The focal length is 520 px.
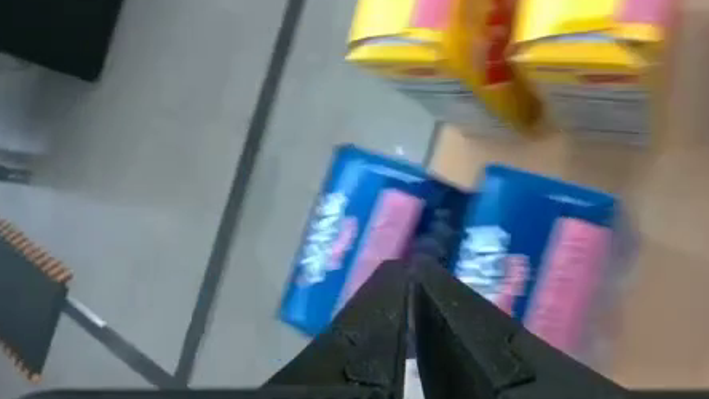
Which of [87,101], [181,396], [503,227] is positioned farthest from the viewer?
[87,101]

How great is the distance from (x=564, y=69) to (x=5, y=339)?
9.145ft

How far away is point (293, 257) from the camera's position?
5.044 ft

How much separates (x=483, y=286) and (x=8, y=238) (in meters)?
2.820

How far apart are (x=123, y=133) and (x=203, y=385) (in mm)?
1045

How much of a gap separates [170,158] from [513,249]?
6.219ft

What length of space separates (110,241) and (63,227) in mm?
356

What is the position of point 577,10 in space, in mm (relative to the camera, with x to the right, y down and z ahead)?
(64, -54, 146)

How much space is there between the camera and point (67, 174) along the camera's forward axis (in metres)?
2.238

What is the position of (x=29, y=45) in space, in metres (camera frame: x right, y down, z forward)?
(-1.237, -0.587, 1.962)

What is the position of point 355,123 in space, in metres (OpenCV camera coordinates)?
(0.003, -0.218, 1.487)

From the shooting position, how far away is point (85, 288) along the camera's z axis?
2064 millimetres

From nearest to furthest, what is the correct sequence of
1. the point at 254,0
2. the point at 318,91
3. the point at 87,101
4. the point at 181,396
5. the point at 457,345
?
the point at 181,396
the point at 457,345
the point at 318,91
the point at 254,0
the point at 87,101

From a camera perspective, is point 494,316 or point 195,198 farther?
point 195,198

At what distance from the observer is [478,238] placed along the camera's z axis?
15.6cm

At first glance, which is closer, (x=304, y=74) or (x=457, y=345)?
(x=457, y=345)

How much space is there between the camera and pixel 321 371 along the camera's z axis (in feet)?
0.205

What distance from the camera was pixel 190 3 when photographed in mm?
1954

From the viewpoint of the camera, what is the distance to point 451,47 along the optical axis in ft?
0.585

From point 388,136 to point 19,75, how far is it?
2.163 m

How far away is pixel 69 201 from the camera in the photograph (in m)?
2.202

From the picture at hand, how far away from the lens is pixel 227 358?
5.302 ft

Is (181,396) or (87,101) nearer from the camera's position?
(181,396)
